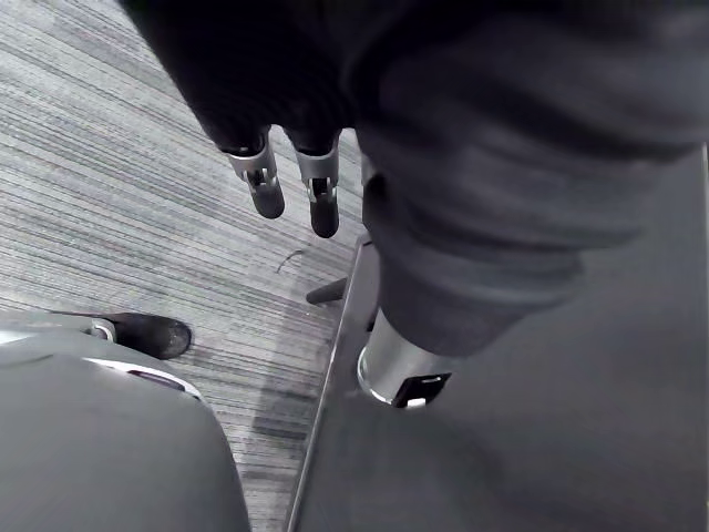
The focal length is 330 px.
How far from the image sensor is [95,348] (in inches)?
6.24

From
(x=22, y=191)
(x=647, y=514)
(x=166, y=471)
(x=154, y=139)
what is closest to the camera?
(x=166, y=471)

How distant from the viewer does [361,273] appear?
16.29 inches

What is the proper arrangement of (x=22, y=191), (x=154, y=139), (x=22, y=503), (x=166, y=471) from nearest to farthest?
(x=22, y=503) < (x=166, y=471) < (x=22, y=191) < (x=154, y=139)

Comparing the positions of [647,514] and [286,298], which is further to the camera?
[286,298]

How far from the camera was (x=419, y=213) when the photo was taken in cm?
6.3

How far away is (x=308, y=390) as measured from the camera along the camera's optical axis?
616 millimetres

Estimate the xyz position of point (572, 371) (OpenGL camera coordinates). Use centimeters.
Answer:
(10.2, -4.6, -16.5)

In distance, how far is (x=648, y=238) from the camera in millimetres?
153

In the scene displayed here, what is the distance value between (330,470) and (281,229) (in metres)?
0.413

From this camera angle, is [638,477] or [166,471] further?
[638,477]

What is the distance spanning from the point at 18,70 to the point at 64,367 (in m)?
0.590

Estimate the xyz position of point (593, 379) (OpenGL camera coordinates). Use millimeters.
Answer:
(106, -47, -156)

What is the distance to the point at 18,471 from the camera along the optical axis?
75 mm

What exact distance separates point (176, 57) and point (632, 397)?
0.637 ft

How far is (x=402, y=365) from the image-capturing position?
97mm

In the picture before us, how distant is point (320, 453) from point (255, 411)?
25.1cm

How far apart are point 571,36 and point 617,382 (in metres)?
0.156

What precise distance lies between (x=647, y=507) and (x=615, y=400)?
39 millimetres

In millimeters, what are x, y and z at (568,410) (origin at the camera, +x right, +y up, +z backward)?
(98, -63, -161)

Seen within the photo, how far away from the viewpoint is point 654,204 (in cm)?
15.4

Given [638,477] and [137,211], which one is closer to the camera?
[638,477]

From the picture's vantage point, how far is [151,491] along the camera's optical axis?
86mm
